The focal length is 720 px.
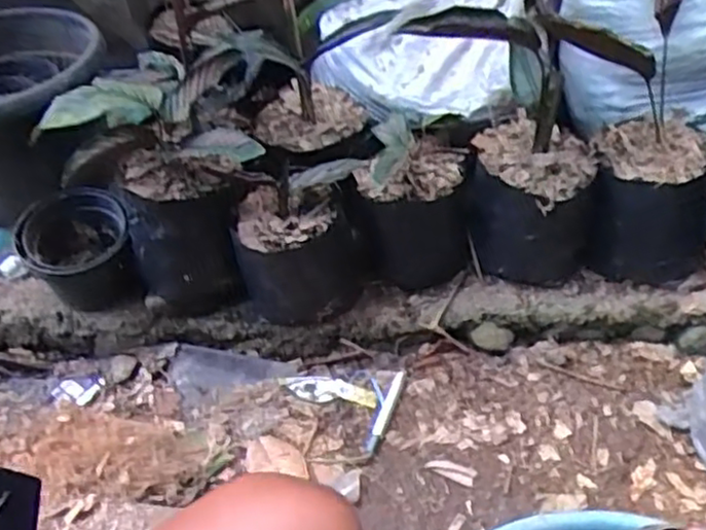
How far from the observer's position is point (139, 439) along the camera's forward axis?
885 millimetres

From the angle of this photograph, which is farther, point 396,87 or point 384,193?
point 396,87

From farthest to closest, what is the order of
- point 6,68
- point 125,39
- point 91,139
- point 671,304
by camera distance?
point 125,39, point 6,68, point 671,304, point 91,139

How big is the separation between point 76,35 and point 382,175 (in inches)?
23.05

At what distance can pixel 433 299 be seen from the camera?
97.5 cm

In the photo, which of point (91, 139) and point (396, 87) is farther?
point (396, 87)

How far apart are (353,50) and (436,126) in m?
0.167

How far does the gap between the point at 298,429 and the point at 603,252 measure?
18.05 inches

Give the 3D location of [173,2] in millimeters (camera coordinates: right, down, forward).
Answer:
(-308, -449, 1224)

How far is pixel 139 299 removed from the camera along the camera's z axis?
98.0cm

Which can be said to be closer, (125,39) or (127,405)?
(127,405)

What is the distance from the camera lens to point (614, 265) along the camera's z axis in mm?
944

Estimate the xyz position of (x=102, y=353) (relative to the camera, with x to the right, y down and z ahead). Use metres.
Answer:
(-0.350, 0.123, 1.013)

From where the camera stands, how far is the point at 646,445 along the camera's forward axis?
2.860 ft

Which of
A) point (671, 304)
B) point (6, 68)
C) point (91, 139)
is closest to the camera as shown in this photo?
point (91, 139)

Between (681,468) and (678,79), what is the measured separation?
0.489 meters

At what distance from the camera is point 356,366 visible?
985mm

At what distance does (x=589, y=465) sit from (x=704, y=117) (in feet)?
1.595

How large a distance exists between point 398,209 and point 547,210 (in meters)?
0.185

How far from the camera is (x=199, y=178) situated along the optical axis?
0.881m

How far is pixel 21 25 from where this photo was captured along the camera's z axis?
46.90 inches

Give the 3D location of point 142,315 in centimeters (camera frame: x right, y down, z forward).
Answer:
(-28.8, 6.9, 98.9)

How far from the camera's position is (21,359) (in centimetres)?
102.1
